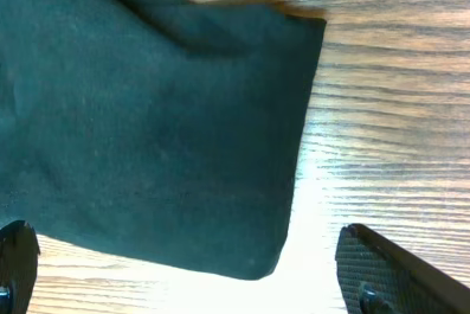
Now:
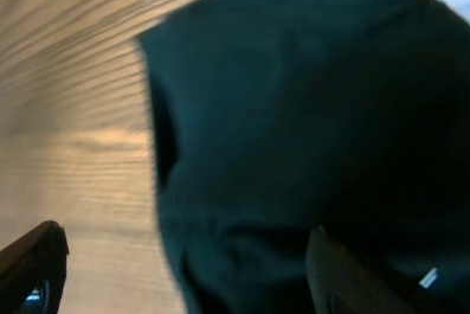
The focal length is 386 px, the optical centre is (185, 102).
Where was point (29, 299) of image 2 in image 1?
on the gripper
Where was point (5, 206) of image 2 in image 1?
out of view
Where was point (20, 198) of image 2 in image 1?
out of view
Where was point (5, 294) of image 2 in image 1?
on the gripper
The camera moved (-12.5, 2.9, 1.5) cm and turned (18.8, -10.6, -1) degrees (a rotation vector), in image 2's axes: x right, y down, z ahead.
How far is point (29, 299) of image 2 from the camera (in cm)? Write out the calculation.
In image 1: it moves with the camera, so can't triangulate
Depth ≈ 7.7 cm
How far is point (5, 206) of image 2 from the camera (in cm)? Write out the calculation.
In image 1: out of view, so can't triangulate
Depth ≈ 34.8 cm
